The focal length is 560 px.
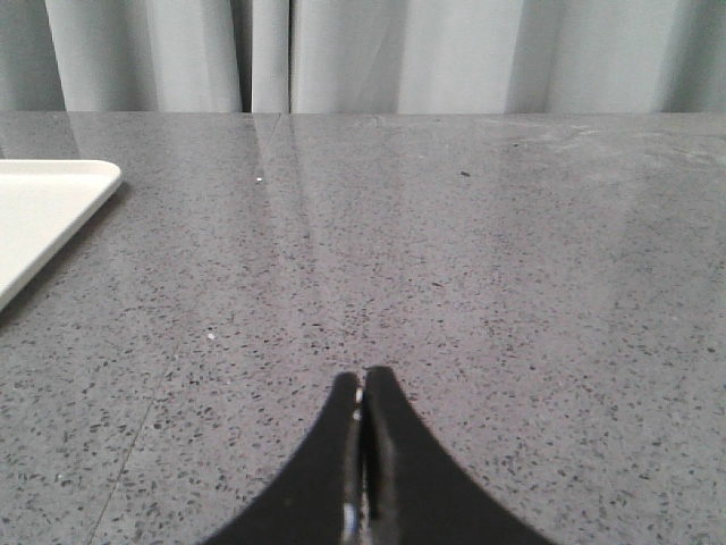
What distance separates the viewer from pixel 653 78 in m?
0.612

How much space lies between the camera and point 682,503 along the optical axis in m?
0.182

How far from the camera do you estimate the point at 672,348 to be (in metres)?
0.253

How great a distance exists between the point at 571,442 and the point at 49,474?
0.598 feet

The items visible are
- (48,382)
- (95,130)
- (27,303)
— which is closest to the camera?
(48,382)

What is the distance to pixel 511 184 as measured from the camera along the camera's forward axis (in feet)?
1.406

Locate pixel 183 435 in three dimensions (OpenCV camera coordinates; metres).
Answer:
(-0.064, 0.064, 0.205)

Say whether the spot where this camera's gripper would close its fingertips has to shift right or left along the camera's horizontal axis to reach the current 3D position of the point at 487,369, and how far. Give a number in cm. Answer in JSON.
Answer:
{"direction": "right", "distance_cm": 5.2}

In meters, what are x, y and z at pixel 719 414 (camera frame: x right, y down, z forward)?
(0.139, 0.060, 0.217)

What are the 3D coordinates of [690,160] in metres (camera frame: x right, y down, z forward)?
(0.281, -0.084, 0.479)

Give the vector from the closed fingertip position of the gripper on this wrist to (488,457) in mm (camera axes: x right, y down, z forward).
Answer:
(42, 38, 82)

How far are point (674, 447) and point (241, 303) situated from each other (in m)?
0.195

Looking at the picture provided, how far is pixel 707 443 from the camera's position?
0.671 ft

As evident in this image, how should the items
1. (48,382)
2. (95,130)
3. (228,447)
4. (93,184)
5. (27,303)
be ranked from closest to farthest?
(228,447) < (48,382) < (27,303) < (93,184) < (95,130)

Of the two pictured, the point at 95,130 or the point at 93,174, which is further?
the point at 95,130

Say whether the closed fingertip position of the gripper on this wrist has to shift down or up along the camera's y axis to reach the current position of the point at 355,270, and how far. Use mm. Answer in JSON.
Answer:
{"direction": "up", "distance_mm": 26}

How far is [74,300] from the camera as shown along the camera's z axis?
0.924 ft

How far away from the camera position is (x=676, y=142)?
0.525 meters

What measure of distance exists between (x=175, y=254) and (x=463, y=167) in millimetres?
247

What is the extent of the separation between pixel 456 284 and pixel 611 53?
0.451 metres

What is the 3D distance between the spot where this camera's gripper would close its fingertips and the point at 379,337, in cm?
14.1

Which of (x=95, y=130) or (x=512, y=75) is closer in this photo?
(x=95, y=130)

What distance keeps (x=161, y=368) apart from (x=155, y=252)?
108mm

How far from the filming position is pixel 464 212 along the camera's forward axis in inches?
15.00

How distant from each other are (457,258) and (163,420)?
183mm

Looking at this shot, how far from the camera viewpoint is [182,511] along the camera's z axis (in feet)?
0.584

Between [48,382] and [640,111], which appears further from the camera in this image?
[640,111]
